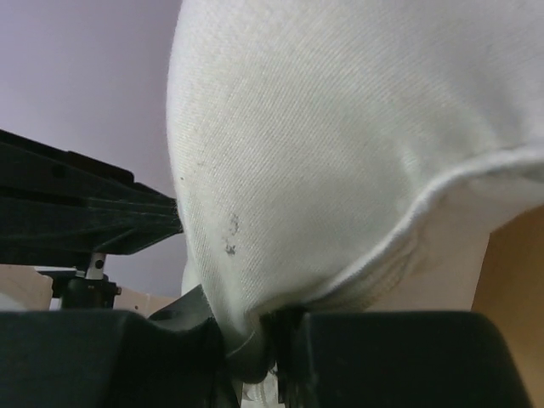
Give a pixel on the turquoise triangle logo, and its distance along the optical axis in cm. I don't see any turquoise triangle logo in this image.
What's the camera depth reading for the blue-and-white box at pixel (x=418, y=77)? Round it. This image doesn't seem to have a blue-and-white box in it.
